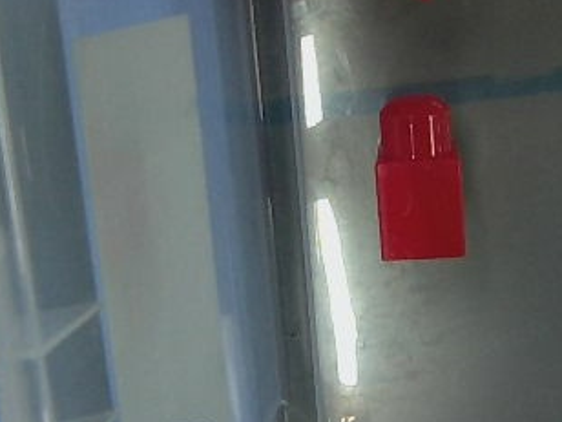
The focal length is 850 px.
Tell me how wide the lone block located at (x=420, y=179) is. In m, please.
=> Maybe 0.031 m.
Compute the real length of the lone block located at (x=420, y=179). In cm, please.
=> My estimate is 5.8 cm.
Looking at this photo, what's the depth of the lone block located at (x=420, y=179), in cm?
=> About 29.9 cm.
